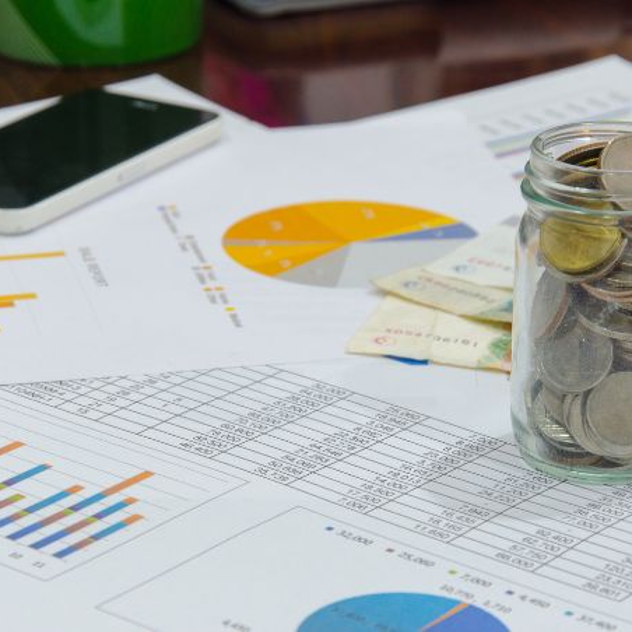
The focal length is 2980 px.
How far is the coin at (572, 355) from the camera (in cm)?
79.1
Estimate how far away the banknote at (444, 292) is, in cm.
90.0
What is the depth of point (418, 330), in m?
0.877
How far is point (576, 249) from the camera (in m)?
0.788
